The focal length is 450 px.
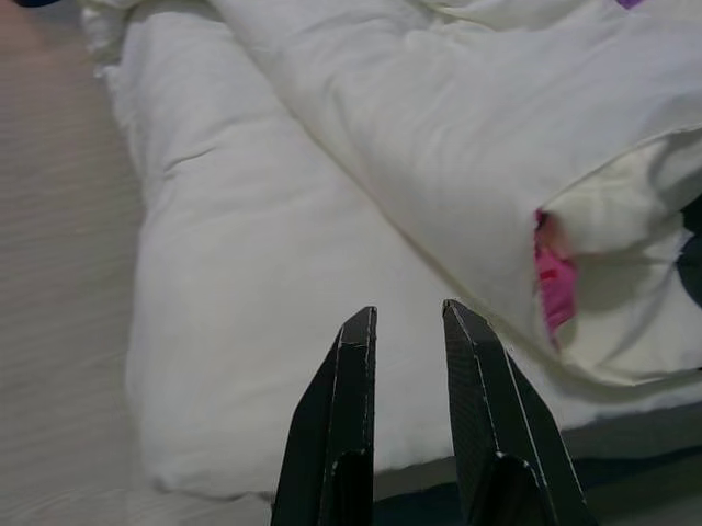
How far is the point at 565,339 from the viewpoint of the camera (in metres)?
0.22

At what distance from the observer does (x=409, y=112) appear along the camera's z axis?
29.1 cm

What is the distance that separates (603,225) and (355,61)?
0.767 feet

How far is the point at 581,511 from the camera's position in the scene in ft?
0.20

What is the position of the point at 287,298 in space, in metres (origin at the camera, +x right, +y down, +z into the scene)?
(-0.039, 0.021, 0.266)

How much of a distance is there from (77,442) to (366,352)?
92.8 centimetres

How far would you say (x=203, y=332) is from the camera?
264 millimetres

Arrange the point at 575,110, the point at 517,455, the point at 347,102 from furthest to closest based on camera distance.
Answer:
the point at 347,102 > the point at 575,110 > the point at 517,455

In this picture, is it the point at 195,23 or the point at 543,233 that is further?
the point at 195,23

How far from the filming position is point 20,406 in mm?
844

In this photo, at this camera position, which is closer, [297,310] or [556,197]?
[556,197]

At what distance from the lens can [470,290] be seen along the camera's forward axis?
243 mm

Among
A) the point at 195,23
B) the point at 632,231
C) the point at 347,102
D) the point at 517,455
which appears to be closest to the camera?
the point at 517,455

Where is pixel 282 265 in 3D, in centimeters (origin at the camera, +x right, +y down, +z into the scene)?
(-4.4, 0.2, 27.9)

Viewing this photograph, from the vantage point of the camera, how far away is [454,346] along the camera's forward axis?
98mm

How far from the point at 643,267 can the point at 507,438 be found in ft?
0.68

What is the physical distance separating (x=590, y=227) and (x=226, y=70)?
332 millimetres

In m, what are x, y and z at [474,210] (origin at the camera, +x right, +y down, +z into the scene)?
(0.059, -0.025, 0.217)

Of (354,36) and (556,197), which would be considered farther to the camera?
(354,36)

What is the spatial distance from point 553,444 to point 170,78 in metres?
0.44

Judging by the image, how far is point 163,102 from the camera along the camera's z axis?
0.40m

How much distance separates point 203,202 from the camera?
1.042ft

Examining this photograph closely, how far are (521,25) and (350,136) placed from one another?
18.0cm
